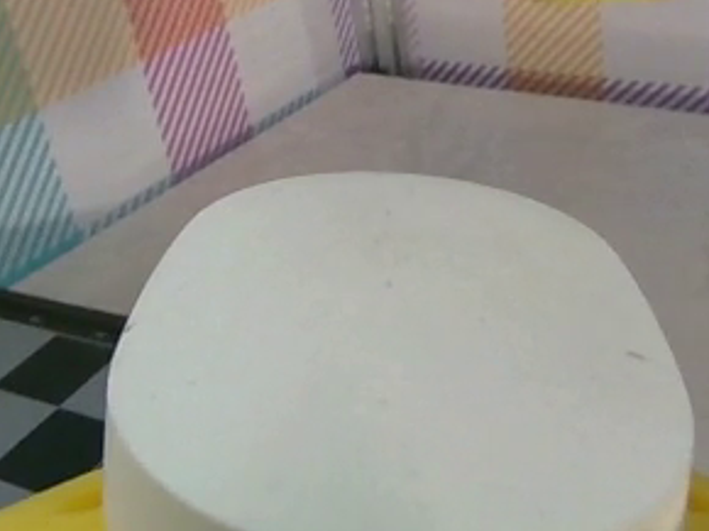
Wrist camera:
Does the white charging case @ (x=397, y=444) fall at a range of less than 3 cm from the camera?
No
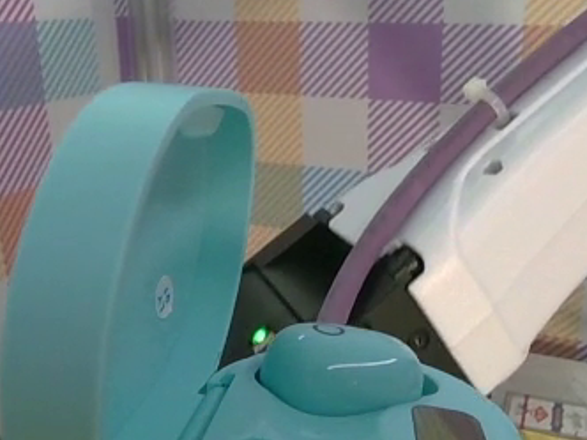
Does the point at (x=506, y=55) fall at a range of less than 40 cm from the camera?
No
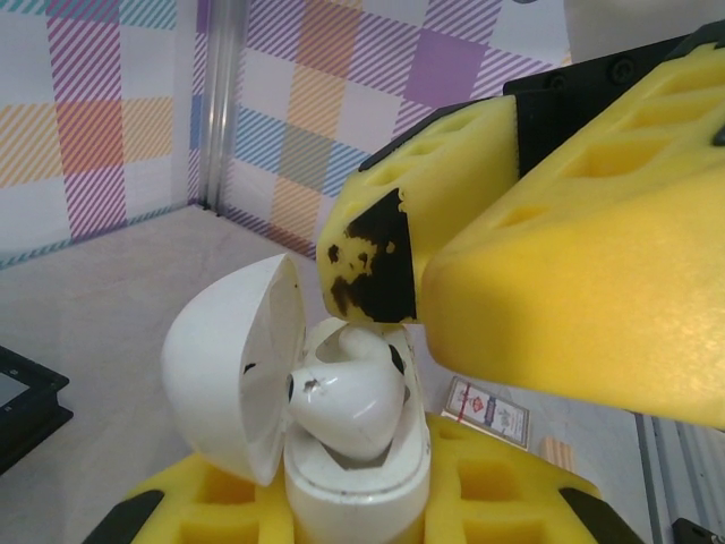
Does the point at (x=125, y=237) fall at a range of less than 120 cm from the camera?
Yes
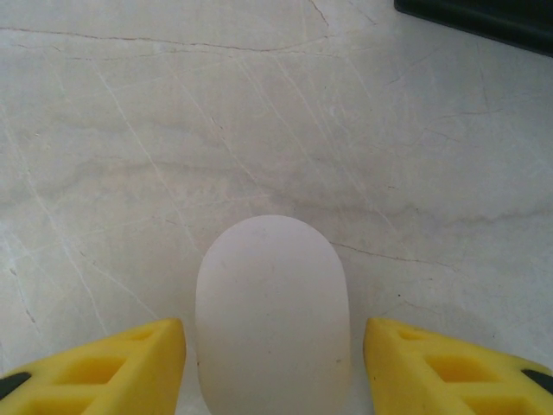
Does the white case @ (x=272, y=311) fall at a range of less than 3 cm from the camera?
No
